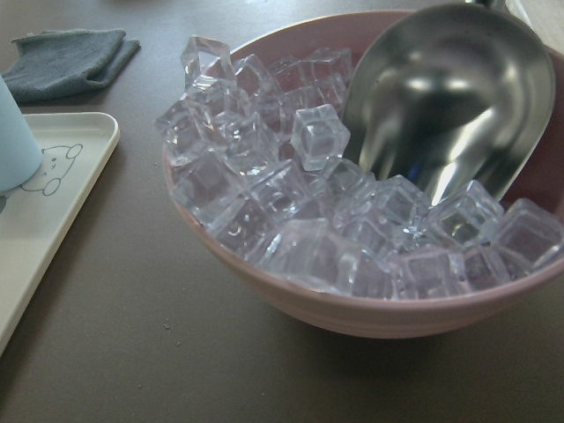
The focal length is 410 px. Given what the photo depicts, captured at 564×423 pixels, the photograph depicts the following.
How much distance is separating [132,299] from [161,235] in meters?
0.05

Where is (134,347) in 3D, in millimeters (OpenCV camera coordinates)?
(-84, 76, 233)

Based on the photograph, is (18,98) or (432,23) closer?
(432,23)

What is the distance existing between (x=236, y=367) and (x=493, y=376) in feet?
0.42

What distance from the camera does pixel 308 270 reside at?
0.14m

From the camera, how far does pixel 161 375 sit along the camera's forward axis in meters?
0.22

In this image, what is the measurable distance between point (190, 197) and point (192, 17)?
416mm

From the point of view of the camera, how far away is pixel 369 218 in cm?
18.0

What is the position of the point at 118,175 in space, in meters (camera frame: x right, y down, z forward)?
(-0.131, -0.031, 0.328)

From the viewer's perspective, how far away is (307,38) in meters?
0.24

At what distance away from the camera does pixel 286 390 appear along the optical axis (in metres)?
0.21

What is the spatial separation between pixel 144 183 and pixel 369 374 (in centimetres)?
21.4

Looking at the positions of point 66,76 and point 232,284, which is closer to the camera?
point 232,284

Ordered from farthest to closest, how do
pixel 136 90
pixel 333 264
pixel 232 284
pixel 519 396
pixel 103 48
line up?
pixel 103 48 > pixel 136 90 > pixel 232 284 > pixel 519 396 > pixel 333 264

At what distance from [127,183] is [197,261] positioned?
0.10 metres

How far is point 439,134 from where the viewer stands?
21.3 cm

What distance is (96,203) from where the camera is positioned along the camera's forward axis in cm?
31.1

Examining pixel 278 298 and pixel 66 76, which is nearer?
pixel 278 298

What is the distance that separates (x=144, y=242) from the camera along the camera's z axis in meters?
0.28

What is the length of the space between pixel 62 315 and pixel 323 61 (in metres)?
0.22

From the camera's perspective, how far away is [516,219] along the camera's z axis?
161 mm

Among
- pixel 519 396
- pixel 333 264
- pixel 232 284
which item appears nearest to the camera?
pixel 333 264

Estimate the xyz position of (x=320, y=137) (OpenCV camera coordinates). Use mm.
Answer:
(19, -38, 203)
